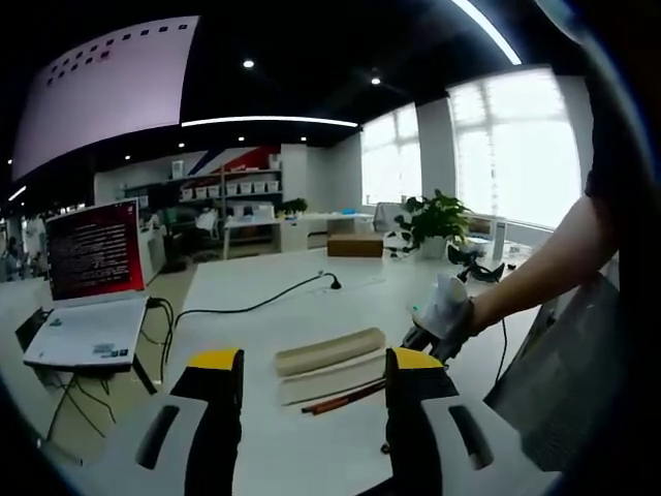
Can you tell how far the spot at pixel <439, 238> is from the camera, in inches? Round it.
Depth: 40in.
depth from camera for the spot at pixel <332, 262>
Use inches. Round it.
About 41in from the camera.
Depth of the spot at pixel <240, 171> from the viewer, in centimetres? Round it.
520cm.
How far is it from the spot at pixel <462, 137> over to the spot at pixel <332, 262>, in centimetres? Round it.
It comes to 250cm.
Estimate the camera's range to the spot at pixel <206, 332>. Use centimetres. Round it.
About 48cm from the camera.
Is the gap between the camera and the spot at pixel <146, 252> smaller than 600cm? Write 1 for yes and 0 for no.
1
